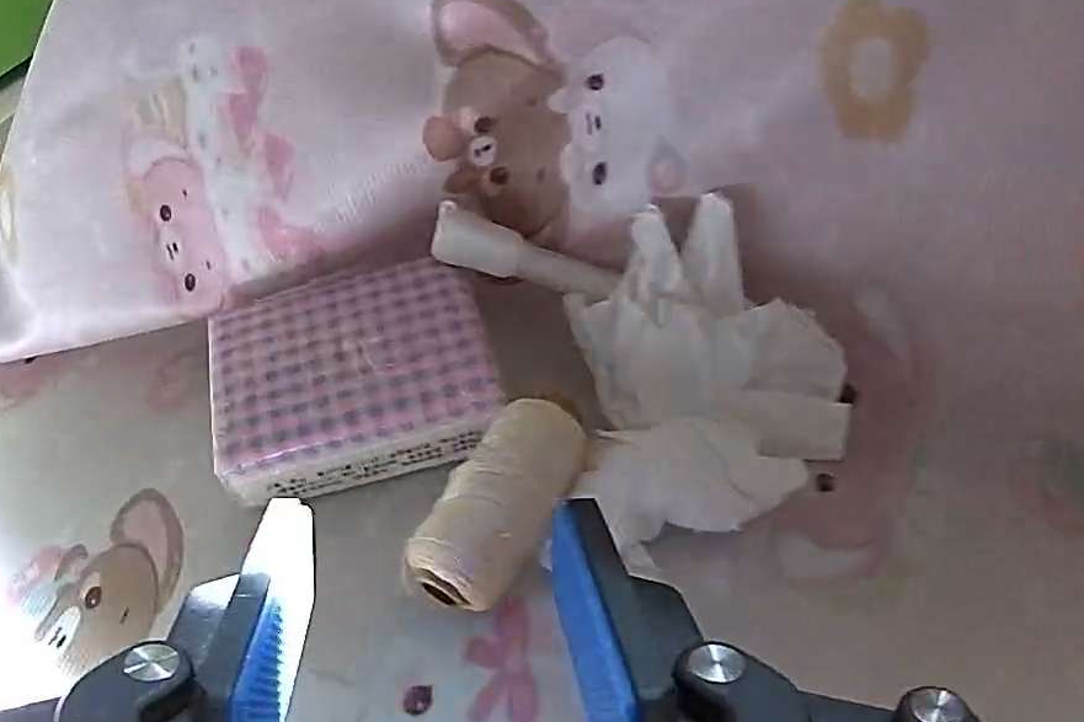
If the pink checked tissue pack were pulled directly toward the white tissue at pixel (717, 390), would it move to the left or right in the image?
Answer:
right
Suppose the pink checked tissue pack got nudged directly toward the white tissue. Would it move to the right or left in the image?
Answer:
right
